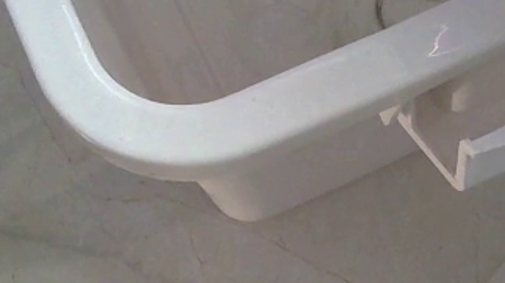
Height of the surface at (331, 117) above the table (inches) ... 6.7
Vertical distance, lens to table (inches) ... 11.2
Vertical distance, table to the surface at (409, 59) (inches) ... 6.7
